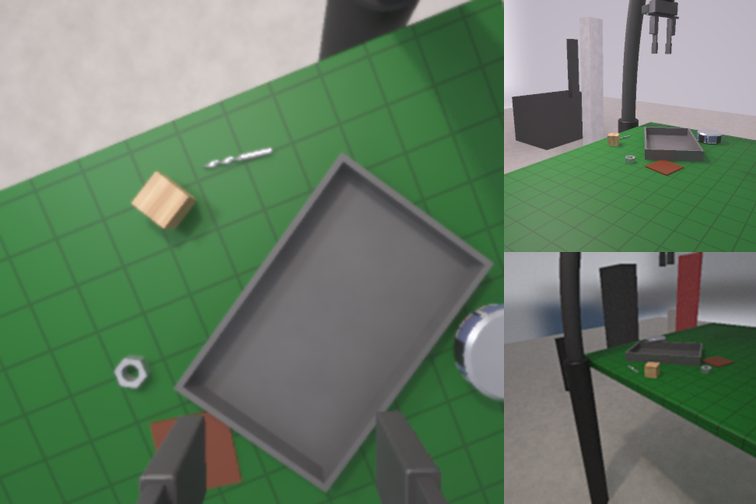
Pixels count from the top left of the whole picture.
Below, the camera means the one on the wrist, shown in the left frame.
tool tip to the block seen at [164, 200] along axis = 0.261 m
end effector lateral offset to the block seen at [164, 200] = 0.107 m to the left
